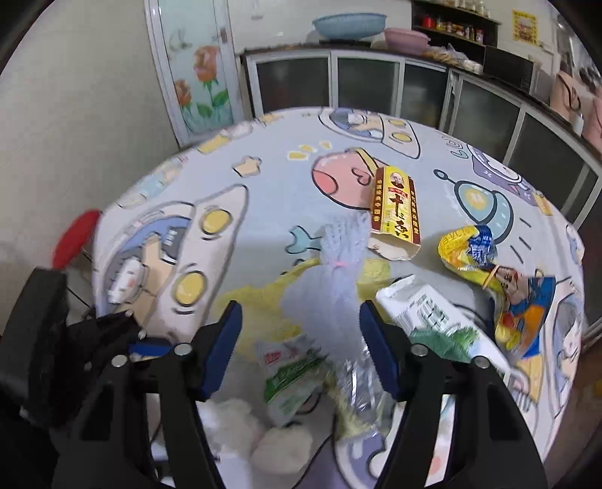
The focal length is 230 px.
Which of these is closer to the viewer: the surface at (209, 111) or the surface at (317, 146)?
the surface at (317, 146)
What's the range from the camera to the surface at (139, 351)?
14.2 cm
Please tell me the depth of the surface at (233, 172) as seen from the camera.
36.8 cm
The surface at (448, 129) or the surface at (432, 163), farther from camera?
the surface at (448, 129)
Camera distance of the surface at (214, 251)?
26.4 cm
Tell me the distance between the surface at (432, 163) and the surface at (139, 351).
50.7 cm
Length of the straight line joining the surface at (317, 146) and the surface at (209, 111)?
186.6 cm
